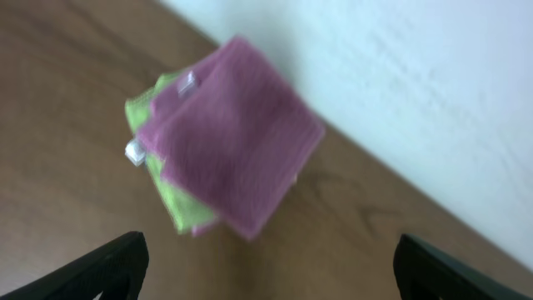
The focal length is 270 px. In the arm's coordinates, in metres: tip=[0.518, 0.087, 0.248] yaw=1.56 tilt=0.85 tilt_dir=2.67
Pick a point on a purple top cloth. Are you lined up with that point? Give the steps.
Purple top cloth: pixel (229, 138)
Where the gripper would land, going straight down: (167, 233)
Error right in the image: about 0.031 m
Error up in the image: about 0.086 m
Image right, in the arm's axes = (cos(yaw), sin(yaw)) = (cos(1.56), sin(1.56)) = (0.011, 1.000)
Image up, in the arm's axes = (-sin(yaw), cos(yaw)) = (-1.000, 0.011)
Move = error right * image right + error up * image up = 0.031 * (0.011, 1.000) + 0.086 * (-1.000, 0.011) = (-0.086, 0.032) m
Target = tip + move = (0.518, 0.087) + (-0.086, 0.032) = (0.432, 0.119) m
Length of the move = sqrt((-0.086)^2 + 0.032^2) = 0.092 m
Lined up (within 0.02 m)? 0.092 >= 0.02, so no
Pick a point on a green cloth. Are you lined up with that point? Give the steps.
Green cloth: pixel (181, 205)
Where the gripper would land, going straight down: (167, 233)
Error right in the image: about 0.002 m
Error up in the image: about 0.028 m
Image right, in the arm's axes = (cos(yaw), sin(yaw)) = (cos(1.56), sin(1.56)) = (0.011, 1.000)
Image up, in the arm's axes = (-sin(yaw), cos(yaw)) = (-1.000, 0.011)
Move = error right * image right + error up * image up = 0.002 * (0.011, 1.000) + 0.028 * (-1.000, 0.011) = (-0.028, 0.002) m
Target = tip + move = (0.518, 0.087) + (-0.028, 0.002) = (0.490, 0.089) m
Length of the move = sqrt((-0.028)^2 + 0.002^2) = 0.028 m
Lined up (within 0.02 m)? 0.028 >= 0.02, so no
